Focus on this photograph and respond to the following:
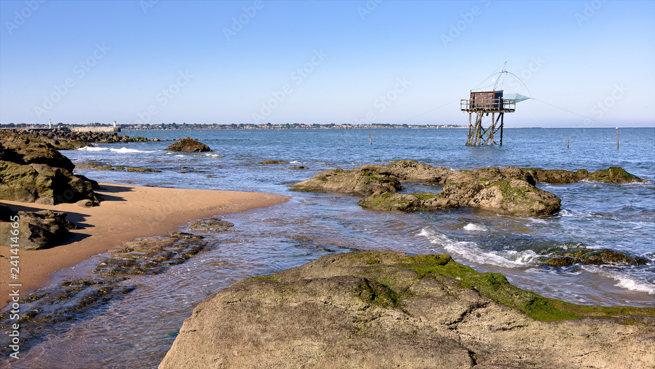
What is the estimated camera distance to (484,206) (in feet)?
51.6

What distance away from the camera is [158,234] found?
1081cm

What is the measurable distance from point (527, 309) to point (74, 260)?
27.2ft

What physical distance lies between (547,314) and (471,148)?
5669cm

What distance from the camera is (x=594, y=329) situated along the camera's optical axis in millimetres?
3727

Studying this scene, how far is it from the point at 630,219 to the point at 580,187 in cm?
858

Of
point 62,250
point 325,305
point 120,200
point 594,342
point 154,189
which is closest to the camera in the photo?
point 594,342

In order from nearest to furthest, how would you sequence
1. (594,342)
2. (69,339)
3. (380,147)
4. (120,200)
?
(594,342) < (69,339) < (120,200) < (380,147)

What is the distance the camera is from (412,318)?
422cm

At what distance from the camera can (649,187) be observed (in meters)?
22.1

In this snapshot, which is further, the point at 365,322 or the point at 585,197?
the point at 585,197

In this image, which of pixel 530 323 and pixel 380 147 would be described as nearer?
pixel 530 323

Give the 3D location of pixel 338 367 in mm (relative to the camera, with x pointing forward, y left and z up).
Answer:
(3791, -105, -1669)

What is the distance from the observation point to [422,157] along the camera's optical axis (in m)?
46.5

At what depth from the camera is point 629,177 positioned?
24281 mm

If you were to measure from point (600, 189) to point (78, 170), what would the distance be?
3169 centimetres

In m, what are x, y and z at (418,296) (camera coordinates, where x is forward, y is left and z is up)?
(4.51, -0.99, -1.22)

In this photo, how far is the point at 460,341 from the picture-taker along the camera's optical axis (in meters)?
3.95

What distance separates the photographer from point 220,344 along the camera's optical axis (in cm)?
423

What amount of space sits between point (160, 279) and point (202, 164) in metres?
29.3

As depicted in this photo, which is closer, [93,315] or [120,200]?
[93,315]

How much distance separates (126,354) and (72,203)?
9.44 metres

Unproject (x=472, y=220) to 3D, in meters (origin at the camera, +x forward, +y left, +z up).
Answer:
(13.82, -4.83, -1.20)
